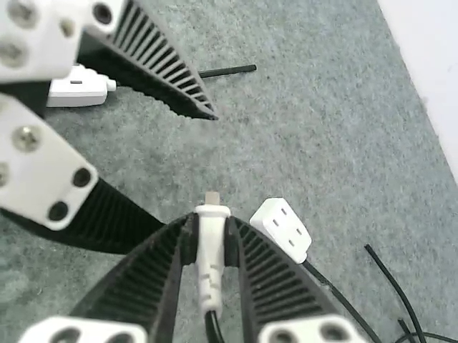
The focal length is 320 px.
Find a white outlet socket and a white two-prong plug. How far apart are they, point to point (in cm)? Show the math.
White outlet socket: at (283, 228), depth ≈ 24.7 cm
White two-prong plug: at (211, 246), depth ≈ 11.7 cm
Gap in the image plane ≈ 4.8 cm
Depth gap = 24.7 - 11.7 = 13.0 cm
Total distance = sqrt(gap in the image plane^2 + depth gap^2) = sqrt(4.8^2 + 13.0^2) = 13.9 cm
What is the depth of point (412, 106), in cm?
40.7
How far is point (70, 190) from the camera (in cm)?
8.5
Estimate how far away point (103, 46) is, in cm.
9.4
